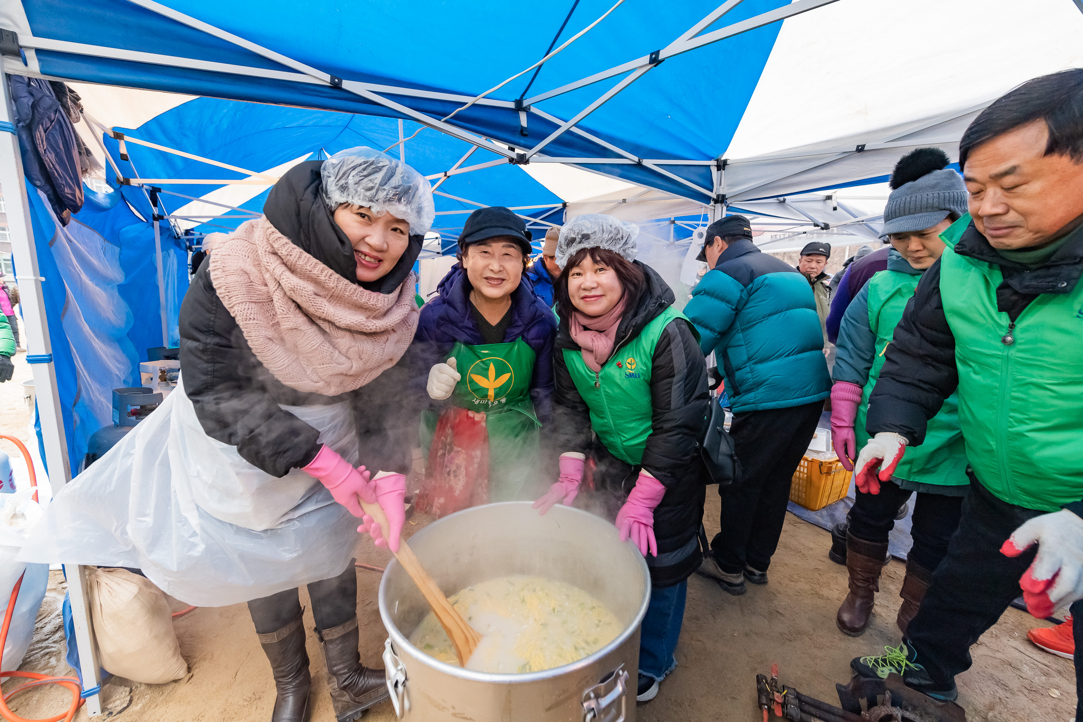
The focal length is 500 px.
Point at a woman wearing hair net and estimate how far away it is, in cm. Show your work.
Position in the image: (629, 418)
Endpoints: (599, 219), (655, 691)
Size in pixels = √((655 − 599)² + (691 − 219)²) = 475 px
Real size ≈ 130.1 cm
Depth = focal length × real size / size in pixels = 500 × 130.1 / 475 = 136.9 cm
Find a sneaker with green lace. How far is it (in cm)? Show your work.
Position in the image: (903, 669)
Endpoints: (854, 657), (957, 692)
Size in pixels = √((957 − 854)² + (692 − 657)²) = 109 px
Real size ≈ 28.4 cm
Depth = focal length × real size / size in pixels = 500 × 28.4 / 109 = 130.3 cm
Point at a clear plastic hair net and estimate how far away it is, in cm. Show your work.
Position in the image: (378, 186)
Endpoints: (324, 163), (435, 210)
Size in pixels = √((435 − 324)² + (210 − 163)²) = 121 px
Real size ≈ 26.6 cm
Depth = focal length × real size / size in pixels = 500 × 26.6 / 121 = 109.9 cm
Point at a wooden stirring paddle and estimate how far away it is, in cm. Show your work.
Position in the image: (430, 592)
Endpoints: (358, 497), (471, 653)
Size in pixels = √((471 − 358)² + (653 − 497)²) = 193 px
Real size ≈ 45.4 cm
Depth = focal length × real size / size in pixels = 500 × 45.4 / 193 = 117.6 cm
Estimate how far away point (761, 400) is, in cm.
178.9
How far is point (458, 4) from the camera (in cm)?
148.8
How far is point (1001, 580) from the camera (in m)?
1.099
